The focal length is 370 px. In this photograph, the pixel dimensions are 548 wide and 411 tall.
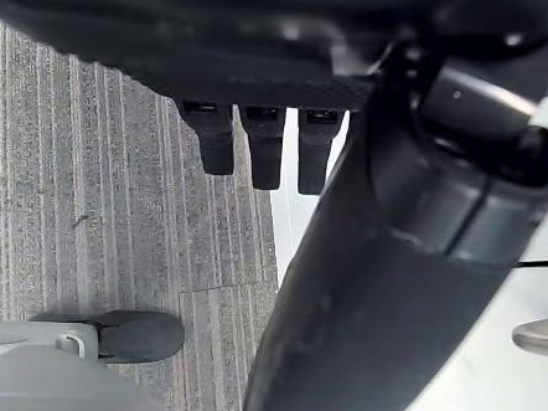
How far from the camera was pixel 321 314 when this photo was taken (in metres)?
0.063

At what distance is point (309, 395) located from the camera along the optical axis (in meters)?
0.072

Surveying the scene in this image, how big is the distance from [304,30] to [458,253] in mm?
39

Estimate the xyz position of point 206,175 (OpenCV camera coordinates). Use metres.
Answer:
(-0.106, -0.049, 0.620)

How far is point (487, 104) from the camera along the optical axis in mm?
48

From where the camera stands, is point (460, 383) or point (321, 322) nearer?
point (321, 322)

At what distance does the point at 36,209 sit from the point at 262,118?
565 mm

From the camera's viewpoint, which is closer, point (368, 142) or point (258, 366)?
point (368, 142)

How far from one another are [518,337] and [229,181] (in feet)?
1.695

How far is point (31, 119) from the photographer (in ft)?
1.929

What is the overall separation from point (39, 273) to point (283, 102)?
59.2 cm

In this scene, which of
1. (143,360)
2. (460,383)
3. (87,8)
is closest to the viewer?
(87,8)

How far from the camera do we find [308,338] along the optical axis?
0.066m

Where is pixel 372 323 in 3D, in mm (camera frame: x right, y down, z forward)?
(16, 19, 61)

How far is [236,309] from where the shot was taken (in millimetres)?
615

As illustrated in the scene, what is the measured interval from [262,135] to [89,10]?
0.083 metres

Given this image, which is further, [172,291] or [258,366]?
[172,291]

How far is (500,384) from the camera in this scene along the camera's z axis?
0.191 meters

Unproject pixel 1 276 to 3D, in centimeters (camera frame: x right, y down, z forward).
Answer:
(-36.3, 9.4, 56.6)

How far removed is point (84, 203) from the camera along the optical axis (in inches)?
23.12

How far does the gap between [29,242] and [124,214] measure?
0.124m

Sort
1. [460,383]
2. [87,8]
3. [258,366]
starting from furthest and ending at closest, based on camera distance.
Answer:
[460,383] > [258,366] > [87,8]

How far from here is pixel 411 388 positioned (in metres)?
0.068
